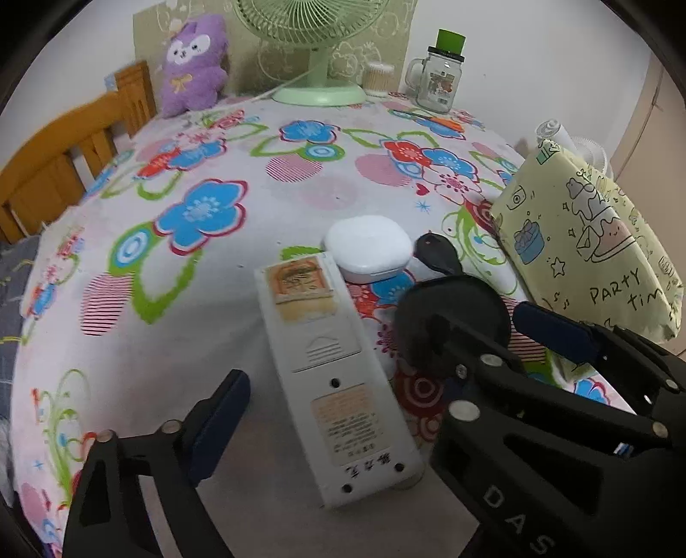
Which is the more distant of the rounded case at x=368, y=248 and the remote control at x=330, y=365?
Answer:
rounded case
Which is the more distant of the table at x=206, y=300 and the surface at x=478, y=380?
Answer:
table at x=206, y=300
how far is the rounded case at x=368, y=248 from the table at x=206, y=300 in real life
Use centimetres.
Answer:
10.1
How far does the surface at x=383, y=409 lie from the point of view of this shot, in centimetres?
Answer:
10.2
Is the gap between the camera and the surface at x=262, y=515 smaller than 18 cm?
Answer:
yes
